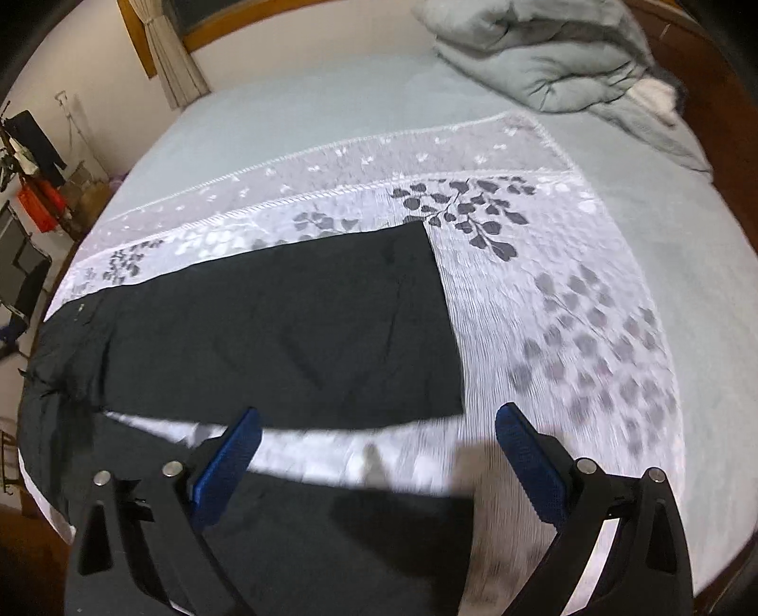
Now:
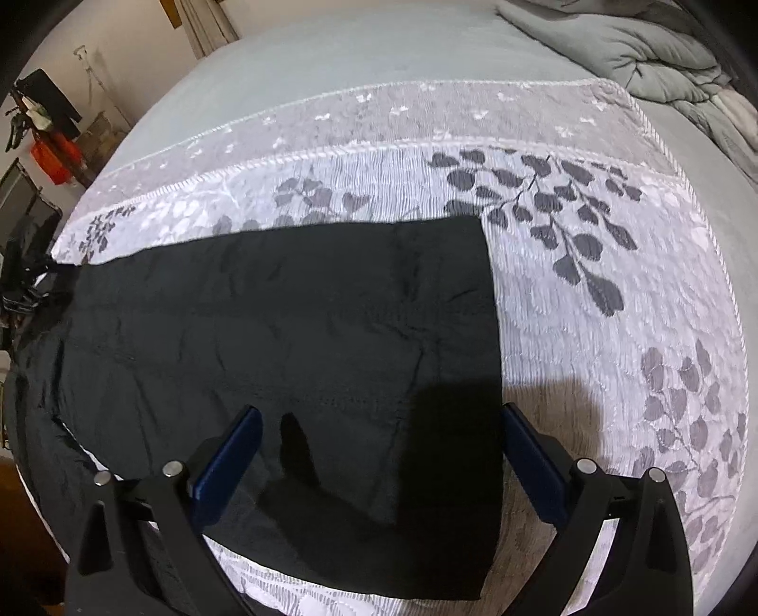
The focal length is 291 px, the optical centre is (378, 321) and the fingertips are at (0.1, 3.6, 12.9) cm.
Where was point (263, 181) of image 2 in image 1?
[281, 215]
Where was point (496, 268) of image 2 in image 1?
[436, 248]
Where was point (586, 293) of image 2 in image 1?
[491, 251]
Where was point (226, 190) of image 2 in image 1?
[253, 223]
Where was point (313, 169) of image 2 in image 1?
[317, 205]
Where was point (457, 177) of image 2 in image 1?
[409, 202]
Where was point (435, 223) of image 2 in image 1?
[398, 227]
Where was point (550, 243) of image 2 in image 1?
[467, 230]
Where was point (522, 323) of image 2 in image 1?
[454, 272]
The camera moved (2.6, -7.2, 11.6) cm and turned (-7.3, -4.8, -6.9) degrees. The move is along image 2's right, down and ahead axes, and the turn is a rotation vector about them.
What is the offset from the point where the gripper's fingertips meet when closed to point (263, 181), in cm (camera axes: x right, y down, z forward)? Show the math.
In image 1: (281, 215)
Lens distortion: too large to triangulate
Estimated depth ≈ 22.9 cm
Right of the camera ≈ -10.6 cm
Down from the camera ≈ -12.9 cm
Offset = (right, down, depth) - fingertips = (-10.6, -12.9, 22.9) - (0.1, 3.6, 12.9) = (-10.7, -16.5, 10.0) cm
Would closing now pinch that exact spot? no
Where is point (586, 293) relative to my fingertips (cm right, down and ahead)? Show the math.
In image 1: (491, 251)
Lens distortion: large, but it has little effect on this depth
With the camera's turn undone = (491, 251) rotated by (7.3, 4.8, 6.9) degrees = (536, 224)
Shift in y = 224 - 293 = -69 px
Pixels from centre = 224 - 321 = -97 px
Depth = (focal length × move down - pixels from centre × move ahead) / shift = (291 × (-7.2) - (-97) × 11.6) / (-69) = (-2095.2 - (-1125.2)) / (-69) = -970 / (-69) = 14.1 cm
Right of the camera ≈ 12.5 cm
Down from the camera ≈ -1.7 cm
Offset = (right, down, depth) - fingertips = (12.5, -1.7, 14.1) - (0.1, 3.6, 12.9) = (12.4, -5.3, 1.2) cm
Would closing now pinch that exact spot? no
